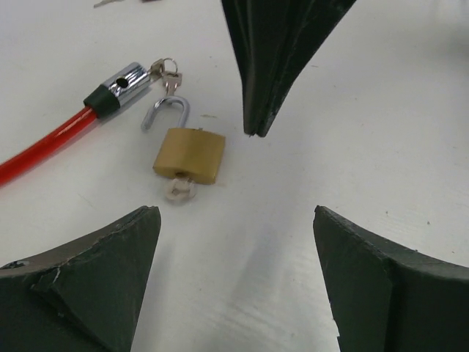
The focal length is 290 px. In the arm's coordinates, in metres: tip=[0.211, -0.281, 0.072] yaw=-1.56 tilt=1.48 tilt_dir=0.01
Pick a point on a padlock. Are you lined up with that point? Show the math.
Padlock: at (191, 153)
Spot straight below the gripper: (234, 251)
Offset right in the picture: about -0.033 m
Offset up in the picture: about 0.068 m
Picture right, in the arm's axes = (cos(yaw), sin(yaw)) = (cos(-1.56), sin(-1.56)) = (0.011, -1.000)
Picture up, in the arm's axes = (-sin(yaw), cos(yaw)) = (1.000, 0.011)
Move = offset right * picture right + offset up * picture up = -0.033 * (0.011, -1.000) + 0.068 * (1.000, 0.011) = (0.068, 0.034) m
Goal = tip + move = (0.211, -0.281) + (0.068, 0.034) = (0.279, -0.247) m
Distance to move = sqrt(0.068^2 + 0.034^2) = 0.076 m
Lined up (within 0.02 m)? 0.076 >= 0.02, so no
